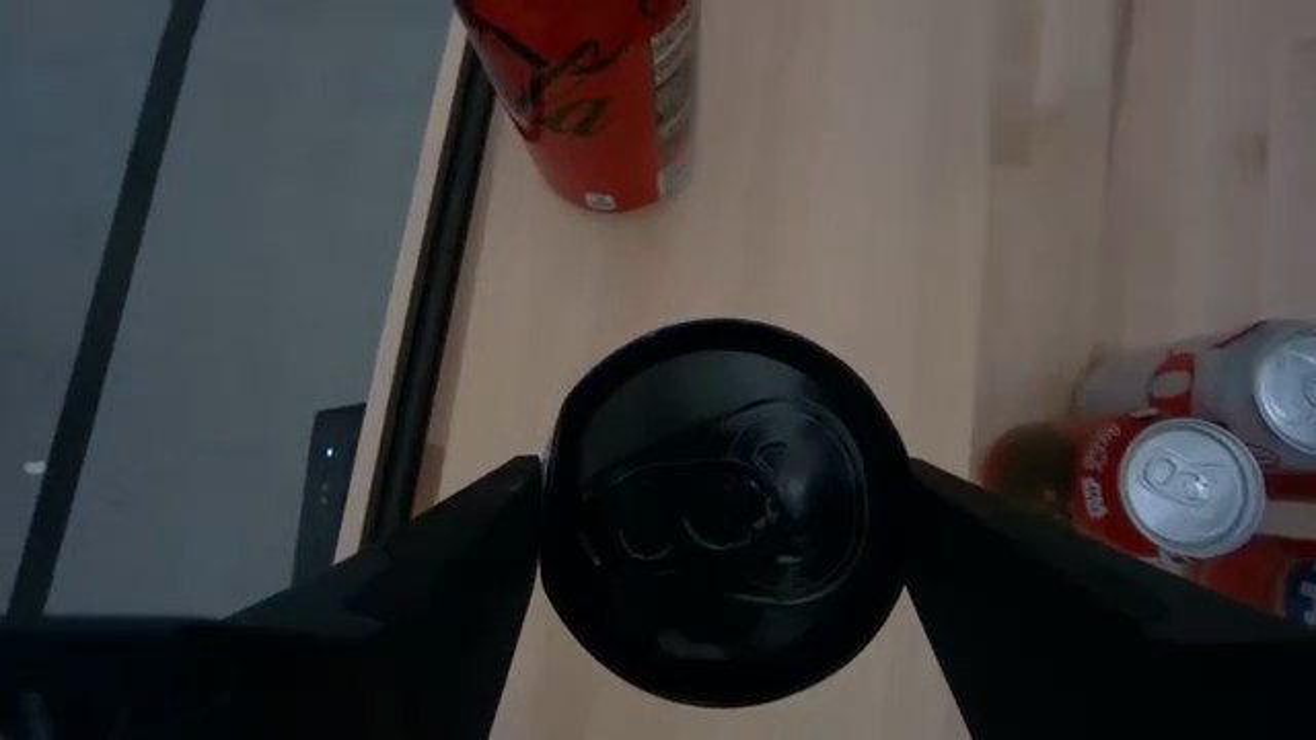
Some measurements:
If this were one lens of a stereo pair, which would show the larger disparity between left and right images: the Coke can located at (1144,475) or the red can located at (587,60)?
=> the red can
Is `depth(the red can located at (587,60)) - depth(the silver can located at (1189,471))` negative or positive?
=> negative
If the red can located at (587,60) were moved halfway toward the Coke can located at (1144,475), would it then be left of the Coke can located at (1144,475) in the camera's view?
=> yes
If you widened the canvas to add room next to the silver can located at (1189,471) on the side away from the red can located at (587,60), which edge would you extend, right or left?
=> right
Viewing this photo on a small screen that starts at the top and scrolls down, which of the Coke can located at (1144,475) or the red can located at (587,60) comes into view last?
=> the Coke can
